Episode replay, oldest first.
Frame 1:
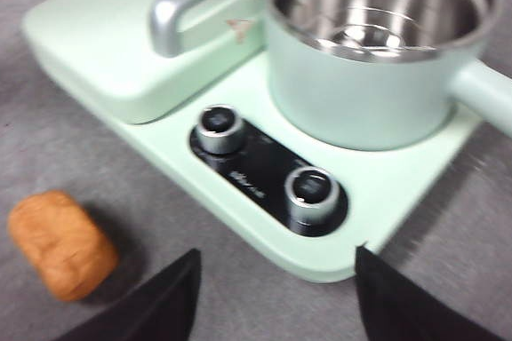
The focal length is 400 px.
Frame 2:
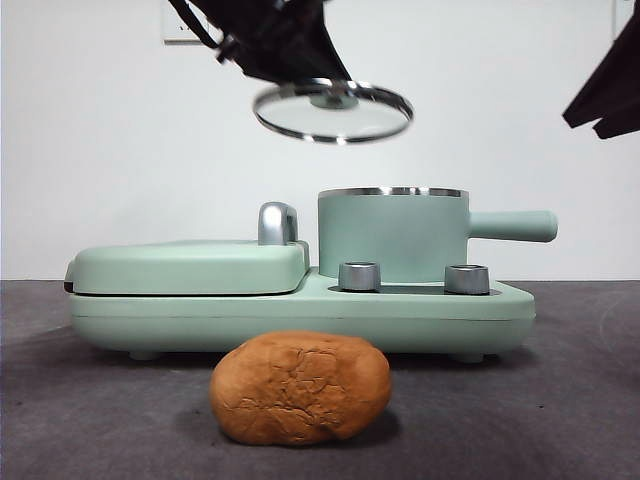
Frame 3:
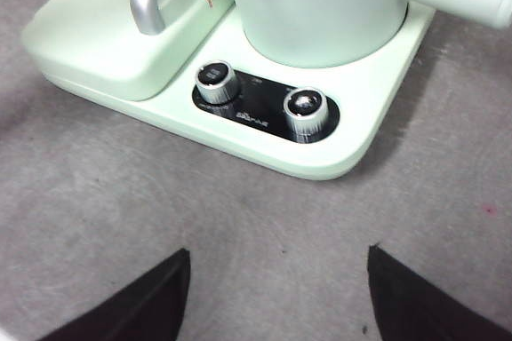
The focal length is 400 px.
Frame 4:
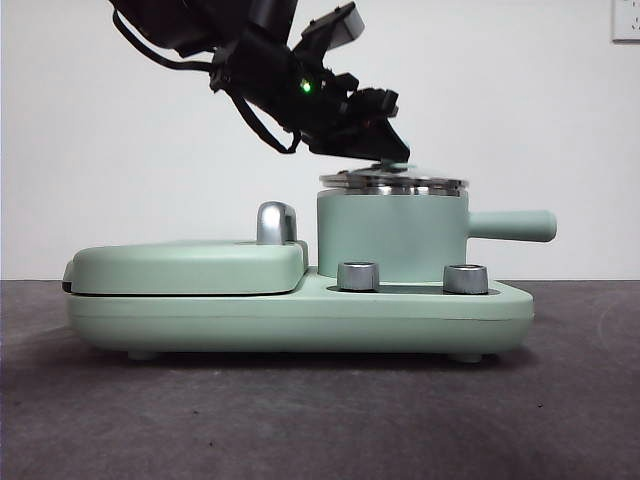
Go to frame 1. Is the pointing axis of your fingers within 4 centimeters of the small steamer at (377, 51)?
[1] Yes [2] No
2
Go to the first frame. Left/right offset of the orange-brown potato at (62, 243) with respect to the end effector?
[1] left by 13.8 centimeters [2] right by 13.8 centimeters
1
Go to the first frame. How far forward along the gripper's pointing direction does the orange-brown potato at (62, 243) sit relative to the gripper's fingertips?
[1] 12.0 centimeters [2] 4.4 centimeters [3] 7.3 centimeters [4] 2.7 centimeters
1
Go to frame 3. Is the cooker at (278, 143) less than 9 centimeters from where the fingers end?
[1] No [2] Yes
1
